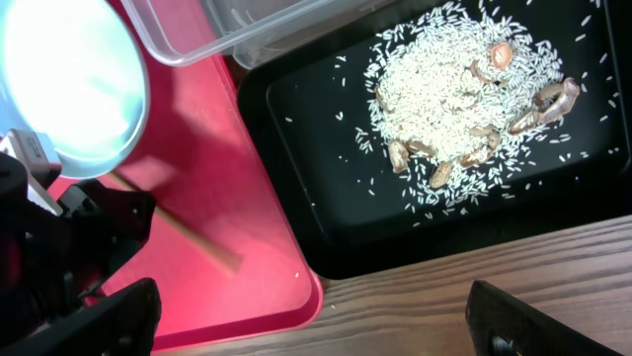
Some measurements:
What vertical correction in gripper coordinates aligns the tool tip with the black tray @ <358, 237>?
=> down: 10.5 cm
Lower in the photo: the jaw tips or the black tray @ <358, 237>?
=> the jaw tips
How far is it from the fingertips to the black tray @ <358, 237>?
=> 21.1 cm
